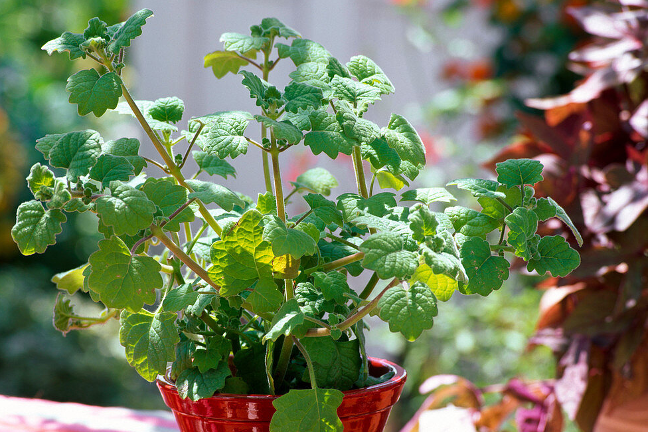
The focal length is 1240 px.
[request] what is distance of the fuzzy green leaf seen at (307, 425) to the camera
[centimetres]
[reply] 81.1 centimetres
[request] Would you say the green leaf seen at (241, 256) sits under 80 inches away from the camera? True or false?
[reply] True
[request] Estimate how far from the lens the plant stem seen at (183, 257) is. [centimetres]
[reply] 84.6 centimetres
